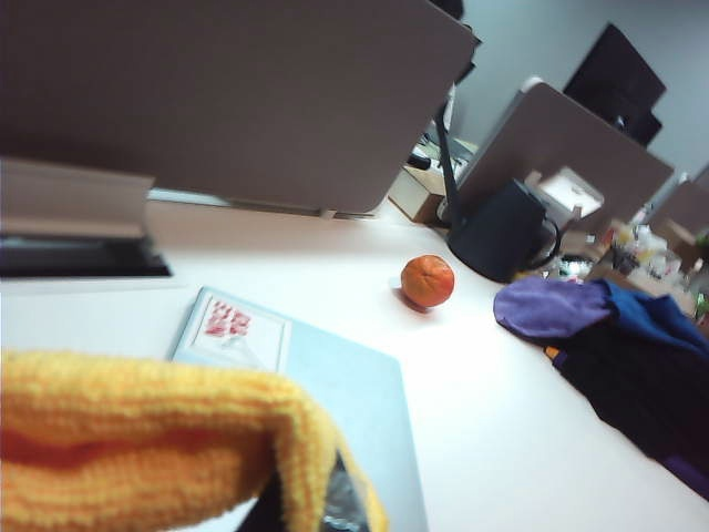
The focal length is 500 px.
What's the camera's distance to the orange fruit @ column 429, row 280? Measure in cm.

71.4

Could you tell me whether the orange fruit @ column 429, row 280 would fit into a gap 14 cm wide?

Yes.

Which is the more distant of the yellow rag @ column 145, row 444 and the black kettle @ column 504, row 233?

black kettle

